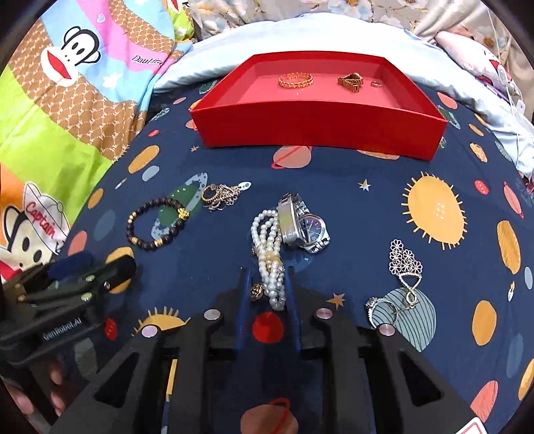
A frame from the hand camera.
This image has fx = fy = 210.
<question>Suppose the silver wristwatch is rotated so it points at the silver flower-cluster pendant. Does it then point left or right in the camera's view?</question>
<answer>right</answer>
<question>If the image were flipped top-to-bottom, would the silver wristwatch lie to the left or right of the silver flower-cluster pendant?</question>
<answer>left</answer>
